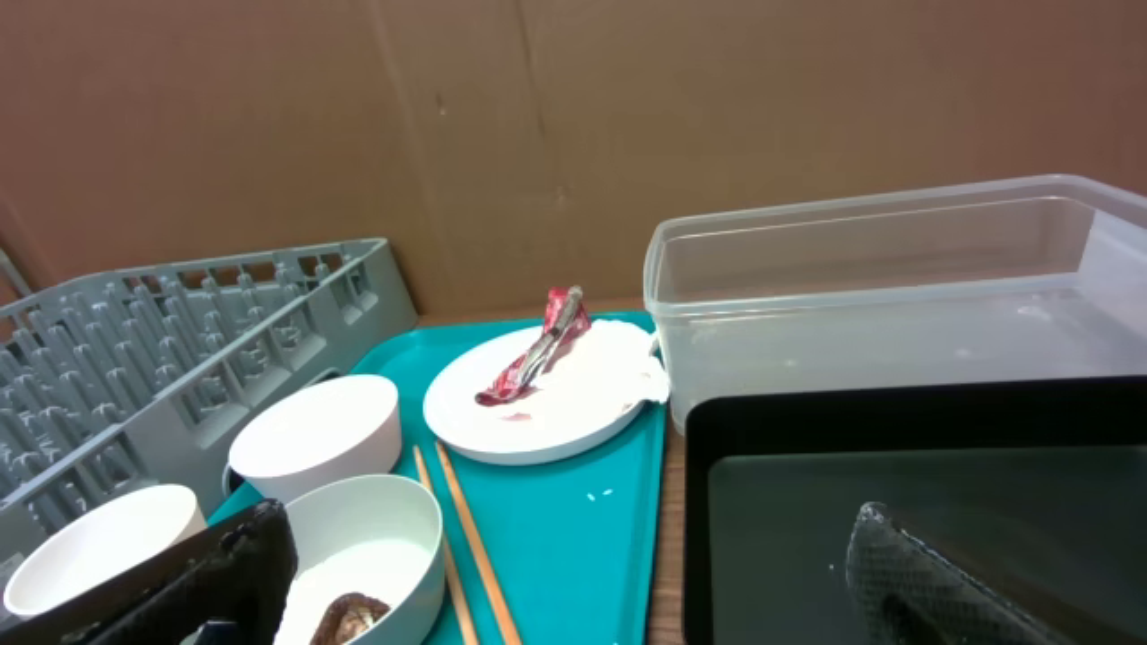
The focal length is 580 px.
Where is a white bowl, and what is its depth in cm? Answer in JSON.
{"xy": [325, 438], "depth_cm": 44.4}
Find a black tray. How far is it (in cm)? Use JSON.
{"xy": [1009, 459], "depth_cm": 32.9}
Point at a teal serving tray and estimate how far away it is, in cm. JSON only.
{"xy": [563, 511], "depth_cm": 36.0}
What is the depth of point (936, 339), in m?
0.34
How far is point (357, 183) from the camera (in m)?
0.65
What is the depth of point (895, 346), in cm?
34.9
